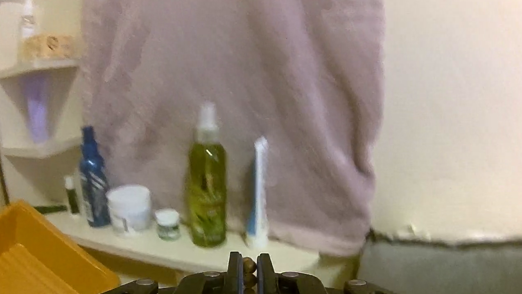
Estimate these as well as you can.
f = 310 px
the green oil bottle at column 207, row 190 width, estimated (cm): 5.1
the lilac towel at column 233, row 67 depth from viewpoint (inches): 13.9
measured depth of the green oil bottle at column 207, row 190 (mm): 365
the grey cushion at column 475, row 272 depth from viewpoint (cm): 19.1
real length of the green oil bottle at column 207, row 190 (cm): 17.9
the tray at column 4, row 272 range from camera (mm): 318
